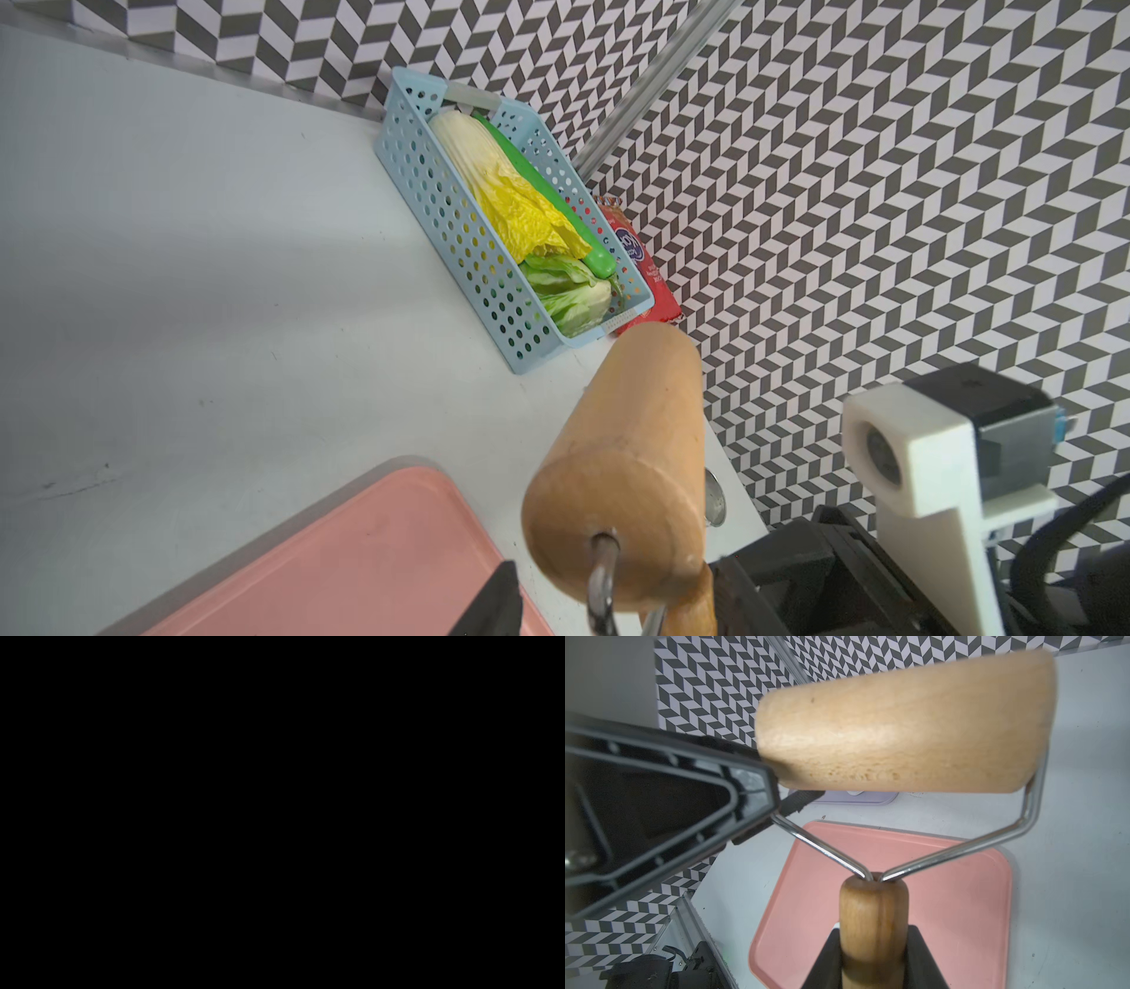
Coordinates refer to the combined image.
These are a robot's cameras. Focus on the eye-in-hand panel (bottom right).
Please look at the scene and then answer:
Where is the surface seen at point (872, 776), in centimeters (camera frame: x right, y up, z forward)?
(0.5, 1.4, 6.7)

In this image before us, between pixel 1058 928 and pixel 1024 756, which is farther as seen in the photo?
pixel 1058 928

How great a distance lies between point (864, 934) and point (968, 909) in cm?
22.4

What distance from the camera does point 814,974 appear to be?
0.193 feet

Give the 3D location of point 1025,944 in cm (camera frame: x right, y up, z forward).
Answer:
(17.2, -12.1, 20.4)

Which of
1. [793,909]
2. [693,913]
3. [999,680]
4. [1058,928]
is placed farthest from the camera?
[693,913]

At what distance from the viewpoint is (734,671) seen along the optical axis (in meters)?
0.550

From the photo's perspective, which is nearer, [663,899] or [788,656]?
[663,899]

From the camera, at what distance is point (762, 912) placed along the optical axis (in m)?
0.398

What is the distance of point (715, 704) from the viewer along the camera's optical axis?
538 millimetres

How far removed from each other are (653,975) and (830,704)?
473mm

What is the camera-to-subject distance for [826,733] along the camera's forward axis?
65 millimetres

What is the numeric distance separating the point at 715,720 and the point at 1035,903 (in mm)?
761

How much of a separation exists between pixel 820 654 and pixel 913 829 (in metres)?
0.565

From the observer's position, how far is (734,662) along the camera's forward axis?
544 mm

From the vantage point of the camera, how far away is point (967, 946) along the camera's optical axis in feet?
0.731

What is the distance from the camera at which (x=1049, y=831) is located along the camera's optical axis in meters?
0.236
